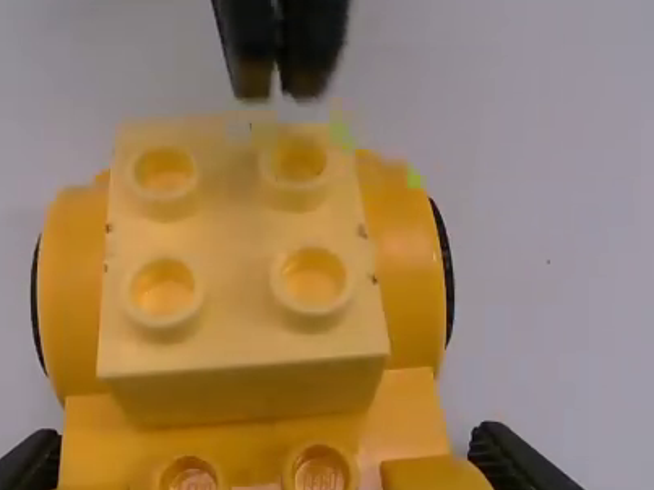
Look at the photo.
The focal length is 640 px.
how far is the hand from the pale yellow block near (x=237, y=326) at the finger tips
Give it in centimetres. 3.5 cm
